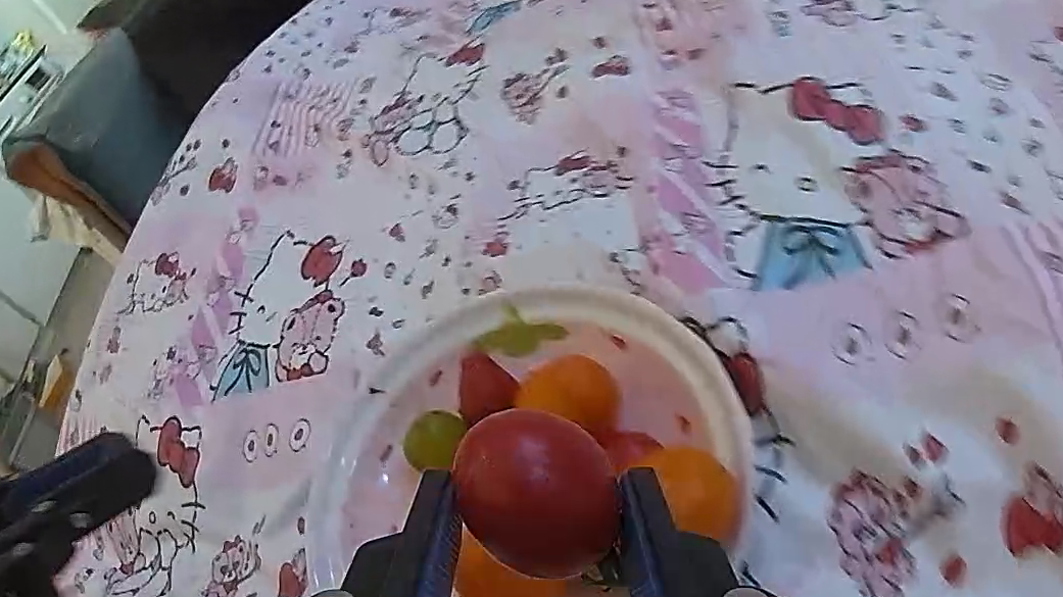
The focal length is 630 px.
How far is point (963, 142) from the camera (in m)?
0.24
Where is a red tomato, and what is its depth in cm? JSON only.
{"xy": [533, 485], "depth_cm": 11.1}
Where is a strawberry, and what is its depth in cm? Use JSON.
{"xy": [488, 388], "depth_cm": 27.7}
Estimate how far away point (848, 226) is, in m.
0.25
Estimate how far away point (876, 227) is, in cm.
23.8
